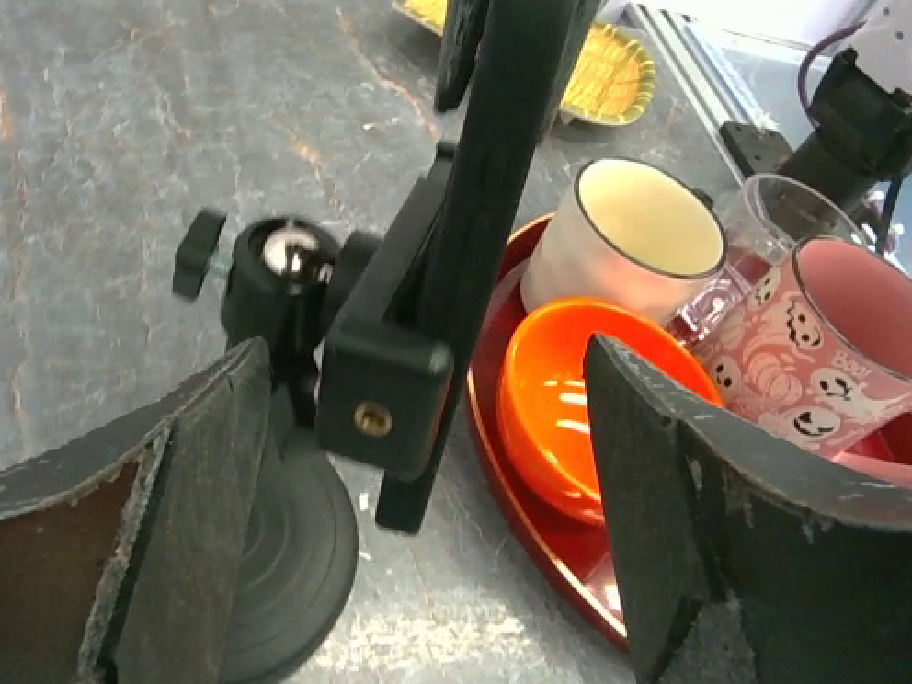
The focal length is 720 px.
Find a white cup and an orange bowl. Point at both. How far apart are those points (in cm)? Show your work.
White cup: pixel (605, 228), depth ≈ 38.8 cm
Orange bowl: pixel (541, 387), depth ≈ 34.6 cm
Difference across the image ≈ 8.8 cm
Depth difference = 38.8 − 34.6 = 4.2 cm
Straight-line distance = √(difference across the image² + depth difference²) = √(8.8² + 4.2²) = 9.8 cm
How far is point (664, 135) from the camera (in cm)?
62.3
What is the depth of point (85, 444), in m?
0.090
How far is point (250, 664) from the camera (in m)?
0.264
